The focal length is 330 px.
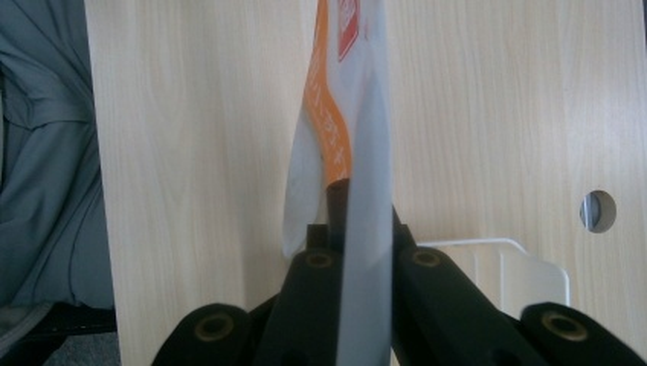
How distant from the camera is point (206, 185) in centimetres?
30.7

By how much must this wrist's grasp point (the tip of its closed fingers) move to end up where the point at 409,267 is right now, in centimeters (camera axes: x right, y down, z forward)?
(1.0, 1.2, -4.1)

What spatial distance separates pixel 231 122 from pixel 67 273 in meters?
0.246

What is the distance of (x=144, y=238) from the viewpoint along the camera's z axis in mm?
298

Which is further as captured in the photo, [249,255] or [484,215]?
[484,215]

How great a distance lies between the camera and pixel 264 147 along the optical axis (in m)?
0.316

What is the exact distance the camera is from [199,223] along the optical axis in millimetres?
306

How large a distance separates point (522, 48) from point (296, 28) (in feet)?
0.811

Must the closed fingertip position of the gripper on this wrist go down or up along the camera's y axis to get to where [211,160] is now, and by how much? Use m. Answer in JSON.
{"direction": "up", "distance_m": 0.027}

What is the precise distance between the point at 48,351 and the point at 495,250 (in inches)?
23.57

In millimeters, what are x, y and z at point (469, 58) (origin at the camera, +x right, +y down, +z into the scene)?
(155, -132, 350)

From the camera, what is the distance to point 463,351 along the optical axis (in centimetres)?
4.9

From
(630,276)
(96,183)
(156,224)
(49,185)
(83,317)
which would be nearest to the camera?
(156,224)

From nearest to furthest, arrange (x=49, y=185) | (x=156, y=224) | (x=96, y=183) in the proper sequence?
(x=156, y=224), (x=49, y=185), (x=96, y=183)

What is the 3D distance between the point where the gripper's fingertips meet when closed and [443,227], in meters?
0.263

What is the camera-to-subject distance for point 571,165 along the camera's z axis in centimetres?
37.0

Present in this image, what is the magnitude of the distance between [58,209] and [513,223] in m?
0.478

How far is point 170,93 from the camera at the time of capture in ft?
0.993

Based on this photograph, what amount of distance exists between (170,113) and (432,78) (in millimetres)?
261

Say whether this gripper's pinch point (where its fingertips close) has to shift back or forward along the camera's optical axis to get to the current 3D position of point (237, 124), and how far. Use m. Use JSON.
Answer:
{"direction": "forward", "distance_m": 0.200}

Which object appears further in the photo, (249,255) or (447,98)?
(447,98)

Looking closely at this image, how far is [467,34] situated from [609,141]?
0.209 m

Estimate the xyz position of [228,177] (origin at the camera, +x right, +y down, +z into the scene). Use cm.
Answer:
(-8.9, -0.5, 31.0)

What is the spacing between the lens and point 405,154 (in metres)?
0.338

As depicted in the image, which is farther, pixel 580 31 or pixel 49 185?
pixel 580 31

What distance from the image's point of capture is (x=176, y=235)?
303mm

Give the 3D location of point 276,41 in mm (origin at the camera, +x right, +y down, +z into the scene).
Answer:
(-44, -136, 318)
